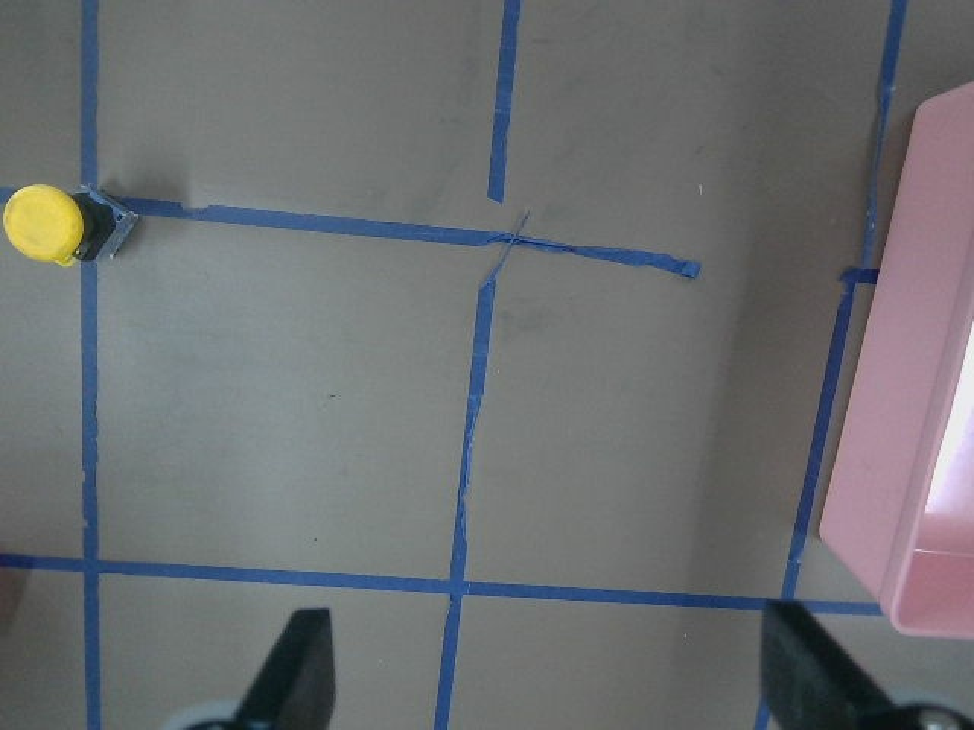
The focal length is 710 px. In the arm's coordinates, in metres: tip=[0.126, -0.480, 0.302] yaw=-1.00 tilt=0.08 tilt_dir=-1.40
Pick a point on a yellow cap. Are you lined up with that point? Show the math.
Yellow cap: at (41, 216)
Going straight down, the gripper lands at: (479, 394)
Gap right in the picture ~ -0.221 m
Gap up in the picture ~ 0.113 m
Picture right, in the arm's axes = (cos(yaw), sin(yaw)) = (cos(-1.00), sin(-1.00)) = (0.540, -0.841)
Picture up, in the arm's axes = (-sin(yaw), cos(yaw)) = (0.841, 0.540)
Move = gap right * picture right + gap up * picture up = -0.221 * (0.540, -0.841) + 0.113 * (0.841, 0.540) = (-0.024, 0.247) m
Target = tip + move = (0.126, -0.480) + (-0.024, 0.247) = (0.102, -0.233) m
Length of the move = sqrt((-0.024)**2 + 0.247**2) = 0.248 m
Lined up (within 0.02 m)? 0.248 >= 0.02, so no
